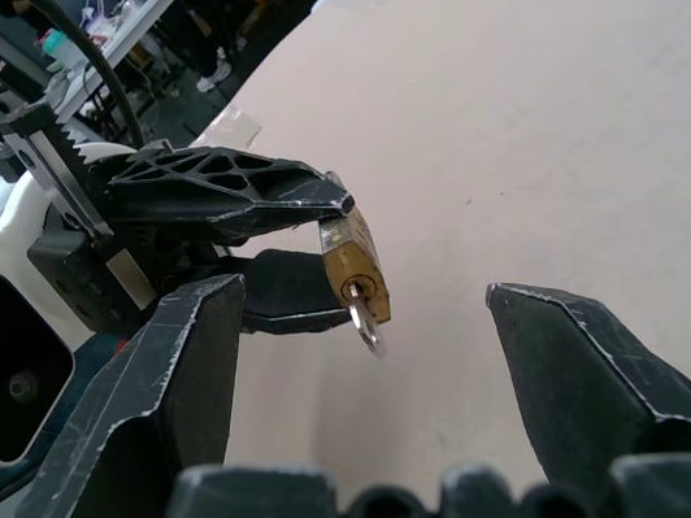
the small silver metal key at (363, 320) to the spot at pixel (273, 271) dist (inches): 2
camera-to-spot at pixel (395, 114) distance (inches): 13
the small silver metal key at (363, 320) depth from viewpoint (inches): 4
